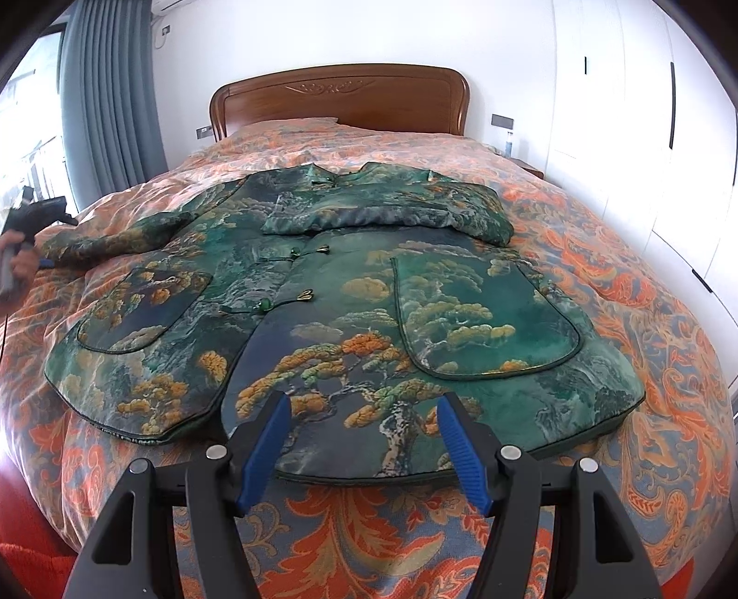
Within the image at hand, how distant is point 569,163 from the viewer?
150.6 centimetres

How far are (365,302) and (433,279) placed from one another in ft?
0.211

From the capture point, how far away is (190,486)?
0.051 metres

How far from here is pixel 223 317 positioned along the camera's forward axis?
0.670ft

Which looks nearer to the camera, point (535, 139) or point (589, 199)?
point (589, 199)

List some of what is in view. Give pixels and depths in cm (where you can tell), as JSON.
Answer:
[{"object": "bed", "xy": [647, 296]}, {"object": "wooden headboard", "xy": [341, 98], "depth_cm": 159.4}]

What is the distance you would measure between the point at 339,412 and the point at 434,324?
0.091m

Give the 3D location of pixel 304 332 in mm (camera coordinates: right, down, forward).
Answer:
(-43, 21, 187)

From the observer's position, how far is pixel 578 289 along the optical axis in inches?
11.14

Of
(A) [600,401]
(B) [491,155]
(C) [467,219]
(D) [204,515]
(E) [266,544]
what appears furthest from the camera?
(B) [491,155]

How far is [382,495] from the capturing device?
14.1cm

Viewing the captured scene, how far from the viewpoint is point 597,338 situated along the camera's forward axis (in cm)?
17.5

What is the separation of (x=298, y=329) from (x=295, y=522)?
0.123 meters

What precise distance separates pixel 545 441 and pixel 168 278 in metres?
0.369

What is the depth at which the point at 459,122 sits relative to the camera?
1.706 m

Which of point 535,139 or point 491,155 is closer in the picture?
point 491,155

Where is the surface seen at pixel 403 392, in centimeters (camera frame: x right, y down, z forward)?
(1.9, 5.2, 15.4)

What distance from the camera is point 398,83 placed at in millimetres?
1545
